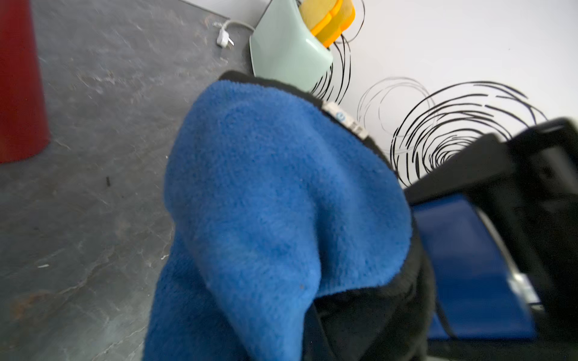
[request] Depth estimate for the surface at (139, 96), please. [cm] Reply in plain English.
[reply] The distance between the lens and the surface at (139, 96) is 28.8 centimetres.
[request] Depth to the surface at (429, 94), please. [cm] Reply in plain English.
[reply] The surface at (429, 94) lies at roughly 52.2 centimetres from the camera.
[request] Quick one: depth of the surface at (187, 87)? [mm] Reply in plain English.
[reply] The camera sees the surface at (187, 87) at a depth of 354 millimetres.
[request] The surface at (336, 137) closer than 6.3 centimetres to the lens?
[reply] no
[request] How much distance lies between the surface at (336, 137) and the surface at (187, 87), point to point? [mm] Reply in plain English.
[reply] A straight line from the surface at (336, 137) to the surface at (187, 87) would be 363 millimetres long.
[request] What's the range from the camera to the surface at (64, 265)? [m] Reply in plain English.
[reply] The surface at (64, 265) sits 0.174 metres from the camera.
